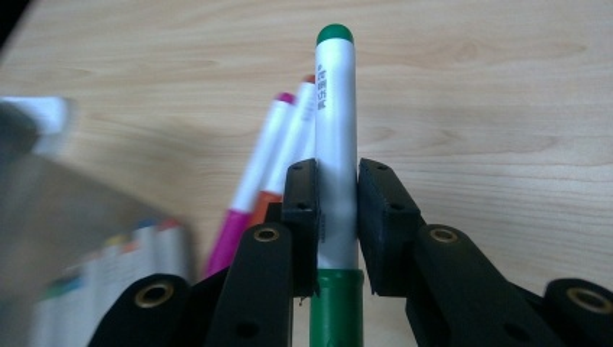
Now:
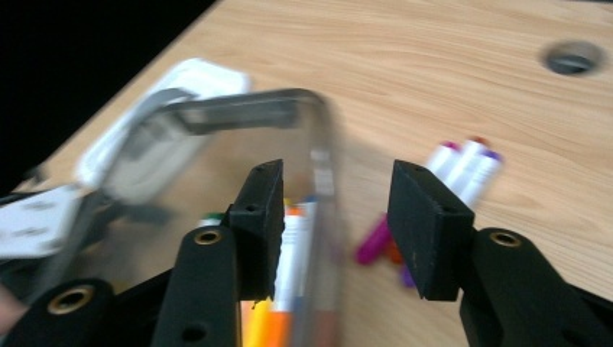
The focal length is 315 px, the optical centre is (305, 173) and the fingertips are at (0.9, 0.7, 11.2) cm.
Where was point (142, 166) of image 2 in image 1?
out of view
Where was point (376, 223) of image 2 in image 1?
[223, 223]
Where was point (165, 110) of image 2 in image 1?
out of view
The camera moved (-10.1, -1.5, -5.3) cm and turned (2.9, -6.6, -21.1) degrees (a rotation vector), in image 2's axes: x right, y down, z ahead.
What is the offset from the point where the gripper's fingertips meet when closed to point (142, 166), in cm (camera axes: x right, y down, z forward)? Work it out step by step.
In image 1: out of view, so can't triangulate
Depth: about 24.3 cm
Right of the camera = (x - centre x) * depth / focal length = (142 - 305) * 24.3 / 315 = -12.6 cm
Down from the camera = (y - centre y) * depth / focal length = (166 - 173) * 24.3 / 315 = -0.5 cm
Offset = (right, down, depth) - fingertips = (-12.6, -0.5, 24.3) - (0.9, 0.7, 11.2) = (-13.5, -1.2, 13.1) cm
If I closed now, would that point be between the fingertips? no
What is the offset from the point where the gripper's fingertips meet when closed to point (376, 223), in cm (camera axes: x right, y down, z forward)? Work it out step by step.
In image 1: (223, 223)
Lens distortion: small
Without the rotation = (223, 223) rotated by (-2.9, 6.6, 21.1) degrees = (245, 212)
Shift in x = 245 - 376 = -131 px
Pixels from centre = 245 - 305 = -60 px
Depth = (focal length * move right - pixels from centre * move ahead) / shift = (315 * (-10.1) - (-60) * (-5.3)) / (-131) = (-3181.5 - 318) / (-131) = -3499.5 / (-131) = 26.7 cm
Right of the camera = (x - centre x) * depth / focal length = (376 - 305) * 26.7 / 315 = 6.0 cm
Down from the camera = (y - centre y) * depth / focal length = (223 - 173) * 26.7 / 315 = 4.2 cm
Offset = (right, down, depth) - fingertips = (6.0, 4.2, 26.7) - (0.9, 0.7, 11.2) = (5.1, 3.5, 15.5) cm
If I closed now, would that point be between the fingertips? no
